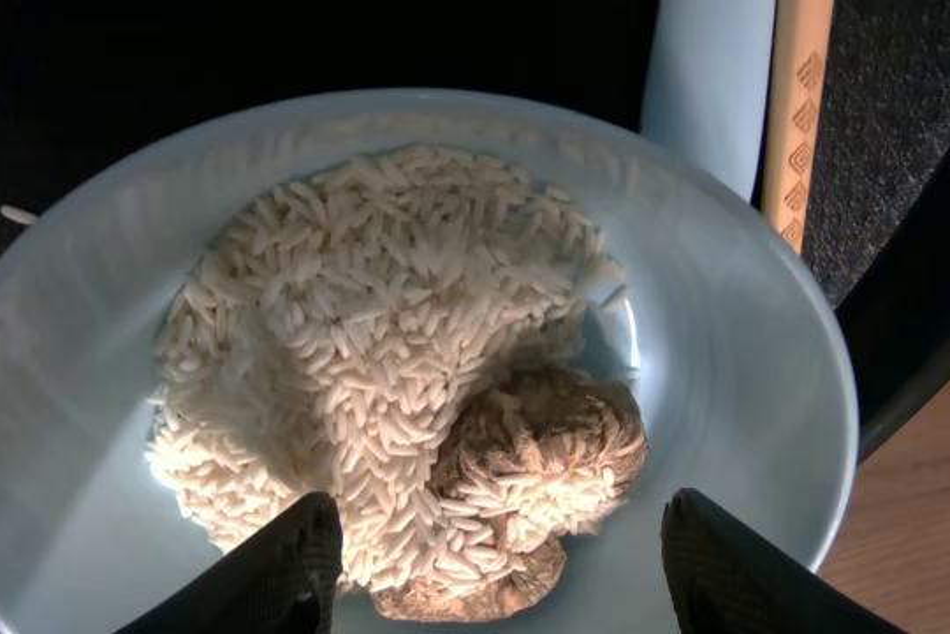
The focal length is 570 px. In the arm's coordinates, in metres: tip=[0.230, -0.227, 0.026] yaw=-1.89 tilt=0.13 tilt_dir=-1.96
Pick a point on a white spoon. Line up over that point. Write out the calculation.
White spoon: at (704, 71)
Where the gripper would land: (494, 495)
Error right in the image: about 0.037 m
Error up in the image: about 0.068 m
Image right, in the arm's axes = (cos(yaw), sin(yaw)) = (cos(-1.89), sin(-1.89)) = (-0.314, -0.949)
Image up, in the arm's axes = (-sin(yaw), cos(yaw)) = (0.949, -0.314)
Move = error right * image right + error up * image up = 0.037 * (-0.314, -0.949) + 0.068 * (0.949, -0.314) = (0.053, -0.056) m
New position = tip + move = (0.230, -0.227) + (0.053, -0.056) = (0.283, -0.283) m
Length of the move = sqrt(0.053^2 + (-0.056)^2) = 0.077 m
Lined up to begin with (within 0.02 m)? 0.077 >= 0.02, so no
